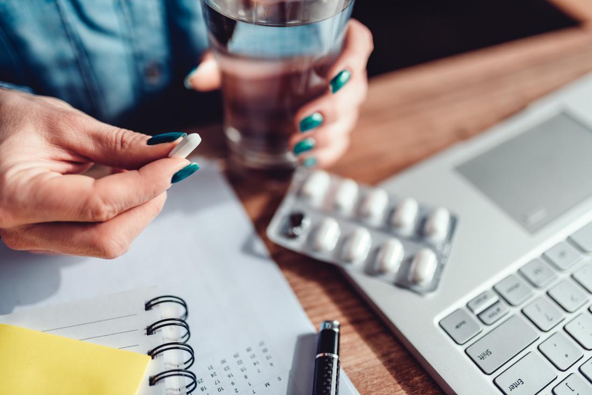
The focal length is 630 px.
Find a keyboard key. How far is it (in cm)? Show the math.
Pixel: (502, 344)
Edge pixels: (474, 361), (531, 325)
Size in the image = √((531 − 474)² + (361 − 325)²) = 67 px
Physical size ≈ 3.3 cm
Distance from the camera = focal length × physical size ÷ size in the image = 630 × 3.3 ÷ 67 = 31.0 cm
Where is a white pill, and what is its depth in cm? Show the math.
Pixel: (422, 266)
Edge pixels: (416, 283), (430, 249)
Size in the image = √((430 − 416)² + (283 − 249)²) = 37 px
Physical size ≈ 1.9 cm
Distance from the camera = focal length × physical size ÷ size in the image = 630 × 1.9 ÷ 37 = 32.4 cm
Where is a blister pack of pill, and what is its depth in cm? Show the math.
Pixel: (365, 229)
Edge pixels: (281, 204), (448, 254)
Size in the image = √((448 − 281)² + (254 − 204)²) = 174 px
Physical size ≈ 9.6 cm
Distance from the camera = focal length × physical size ÷ size in the image = 630 × 9.6 ÷ 174 = 34.8 cm
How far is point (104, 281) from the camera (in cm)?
32.2
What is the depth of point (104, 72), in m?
0.39
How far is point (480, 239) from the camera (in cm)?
34.8
